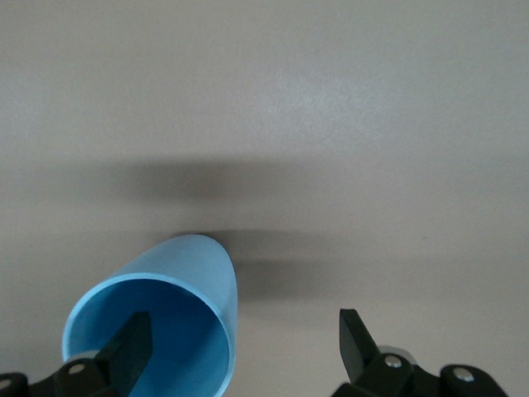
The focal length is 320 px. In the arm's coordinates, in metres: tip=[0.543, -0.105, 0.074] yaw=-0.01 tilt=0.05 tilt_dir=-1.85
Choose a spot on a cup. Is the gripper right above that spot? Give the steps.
Cup: at (180, 281)
Spot straight below the gripper: (245, 316)
Error right in the image ≈ -0.025 m
Error up in the image ≈ 0.028 m
Image right, in the arm's axes = (cos(yaw), sin(yaw)) = (cos(-0.01), sin(-0.01)) = (1.000, -0.010)
Image up, in the arm's axes = (-sin(yaw), cos(yaw)) = (0.010, 1.000)
Move = error right * image right + error up * image up = -0.025 * (1.000, -0.010) + 0.028 * (0.010, 1.000) = (-0.025, 0.028) m
Goal = tip + move = (0.543, -0.105) + (-0.025, 0.028) = (0.518, -0.077) m
Length of the move = sqrt((-0.025)^2 + 0.028^2) = 0.038 m
Lined up (within 0.02 m)? 0.038 >= 0.02, so no
